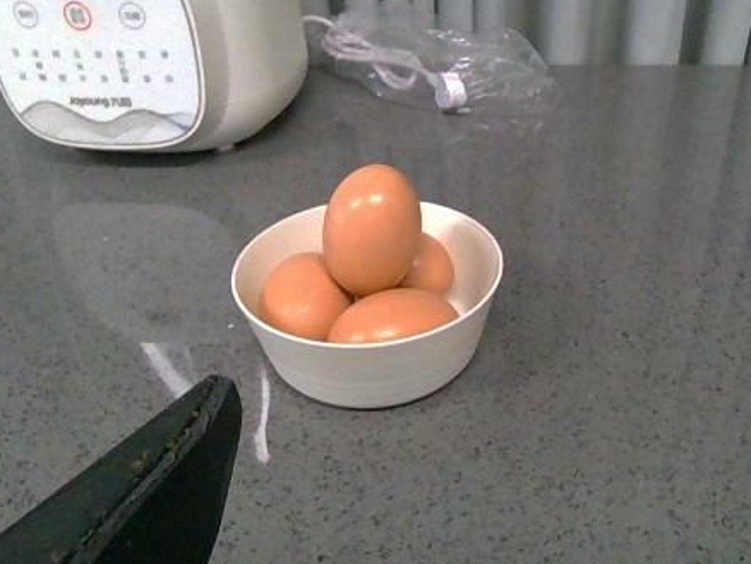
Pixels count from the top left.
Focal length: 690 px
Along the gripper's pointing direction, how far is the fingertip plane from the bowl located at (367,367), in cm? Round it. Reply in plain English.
In the gripper's forward direction, the gap from the tips to the bowl located at (367,367) measures 12 cm.
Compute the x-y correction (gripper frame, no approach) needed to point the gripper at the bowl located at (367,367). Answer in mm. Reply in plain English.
To line the gripper up with the bowl located at (367,367) in its own frame, it should move 39 mm to the left and 101 mm down.
